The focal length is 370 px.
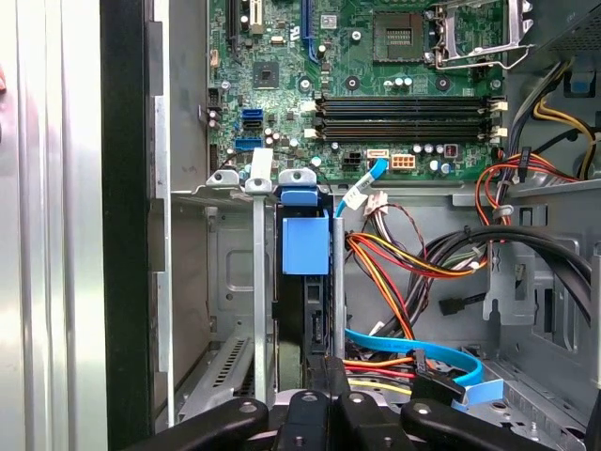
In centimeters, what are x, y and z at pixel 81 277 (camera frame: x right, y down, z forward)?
(-19.8, 4.2, 33.2)

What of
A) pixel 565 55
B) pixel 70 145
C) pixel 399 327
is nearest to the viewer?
pixel 399 327

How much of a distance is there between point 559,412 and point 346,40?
0.305 metres

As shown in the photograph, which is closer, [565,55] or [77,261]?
[565,55]

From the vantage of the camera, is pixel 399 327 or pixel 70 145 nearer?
pixel 399 327

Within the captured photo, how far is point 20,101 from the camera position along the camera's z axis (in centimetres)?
32.7

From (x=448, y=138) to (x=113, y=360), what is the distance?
0.278m

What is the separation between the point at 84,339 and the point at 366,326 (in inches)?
9.99

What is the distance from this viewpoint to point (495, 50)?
284mm

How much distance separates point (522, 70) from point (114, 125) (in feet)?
1.053

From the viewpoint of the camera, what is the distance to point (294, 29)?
306 mm

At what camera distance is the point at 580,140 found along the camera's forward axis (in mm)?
314

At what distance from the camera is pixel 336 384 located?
0.132 m

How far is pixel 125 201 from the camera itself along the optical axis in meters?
0.154

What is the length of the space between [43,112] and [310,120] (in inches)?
9.39

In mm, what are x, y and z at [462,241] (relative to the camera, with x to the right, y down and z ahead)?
(120, 8, 274)

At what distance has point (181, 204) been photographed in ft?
0.810

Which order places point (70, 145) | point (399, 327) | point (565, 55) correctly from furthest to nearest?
point (70, 145), point (565, 55), point (399, 327)

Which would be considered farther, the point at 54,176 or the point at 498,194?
the point at 54,176

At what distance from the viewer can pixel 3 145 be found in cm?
32.9

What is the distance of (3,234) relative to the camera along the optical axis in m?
0.331

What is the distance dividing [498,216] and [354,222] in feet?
0.366

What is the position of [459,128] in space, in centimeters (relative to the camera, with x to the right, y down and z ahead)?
(13.0, -8.3, 30.1)
